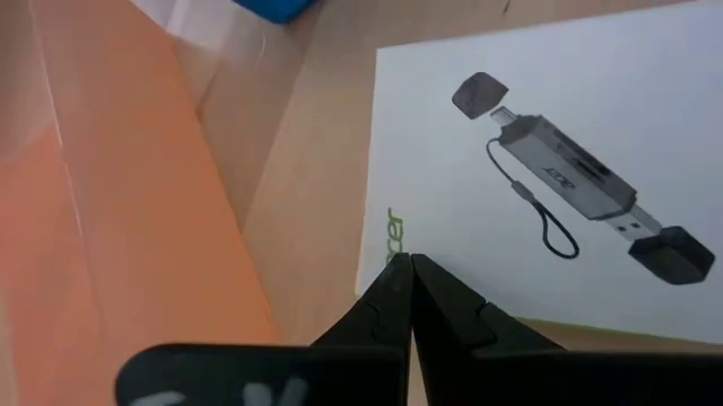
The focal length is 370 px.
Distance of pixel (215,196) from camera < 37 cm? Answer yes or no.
Yes.
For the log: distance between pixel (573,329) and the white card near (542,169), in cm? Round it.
4 cm.
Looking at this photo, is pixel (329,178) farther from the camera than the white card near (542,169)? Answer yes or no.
Yes.
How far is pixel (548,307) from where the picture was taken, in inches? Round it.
4 in.
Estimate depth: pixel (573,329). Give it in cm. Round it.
9 cm.
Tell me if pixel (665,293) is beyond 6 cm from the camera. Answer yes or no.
Yes.
